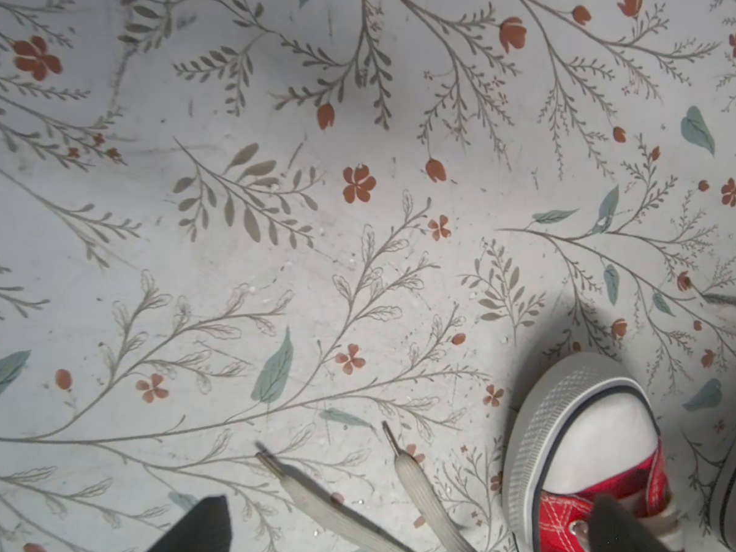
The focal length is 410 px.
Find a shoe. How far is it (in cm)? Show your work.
Position in the image: (586, 446)
Edges: (504, 516), (666, 479)
Apparent size = sqrt((666 - 504)^2 + (516 - 479)^2) = 166 px
True size ≈ 8.3 cm
Depth = focal length * true size / apparent size = 410 * 8.3 / 166 = 20.5 cm
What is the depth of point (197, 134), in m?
0.17
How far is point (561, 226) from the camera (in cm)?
22.7
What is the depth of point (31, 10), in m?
0.15
